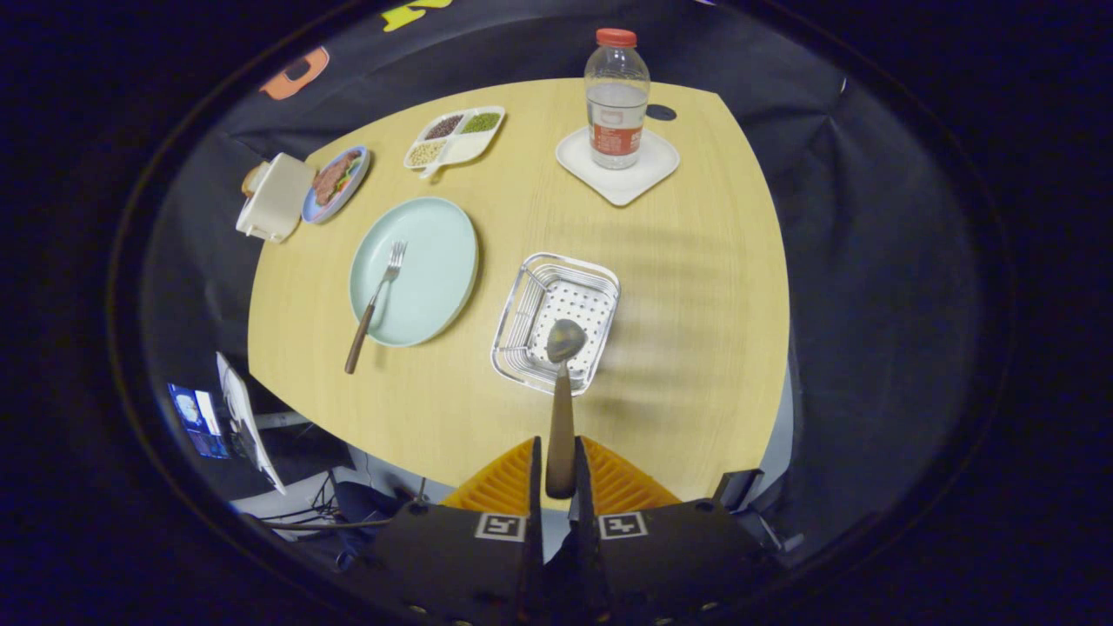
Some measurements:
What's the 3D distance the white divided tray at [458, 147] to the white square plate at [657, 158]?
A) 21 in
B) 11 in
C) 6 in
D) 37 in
B) 11 in
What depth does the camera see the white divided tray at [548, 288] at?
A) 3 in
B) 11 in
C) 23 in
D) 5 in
B) 11 in
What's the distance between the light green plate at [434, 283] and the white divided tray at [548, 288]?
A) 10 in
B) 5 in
B) 5 in
